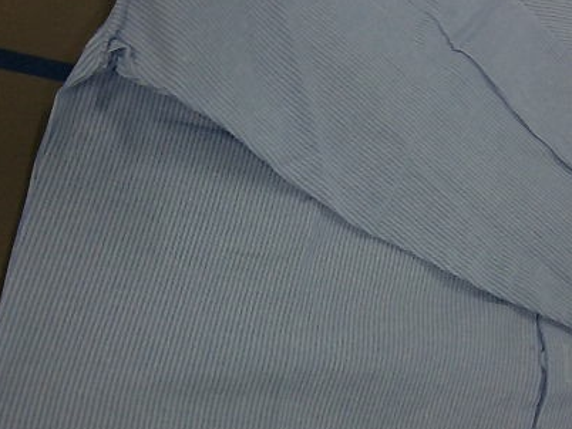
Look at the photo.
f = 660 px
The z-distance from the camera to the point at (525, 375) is 35cm.
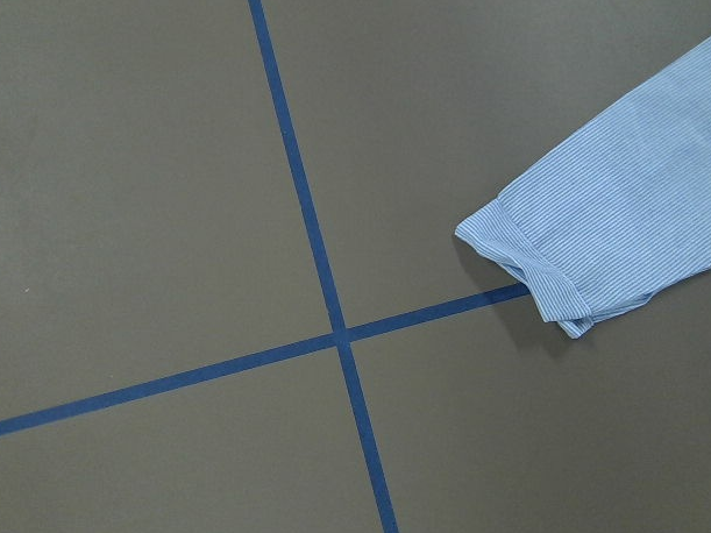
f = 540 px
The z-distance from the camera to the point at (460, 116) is 41cm.
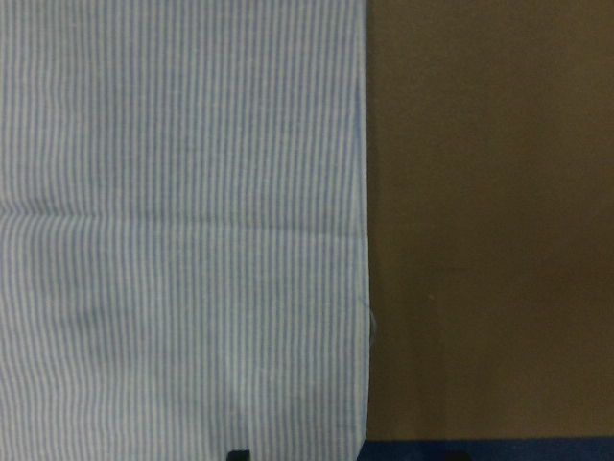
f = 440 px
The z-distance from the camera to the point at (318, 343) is 15cm.
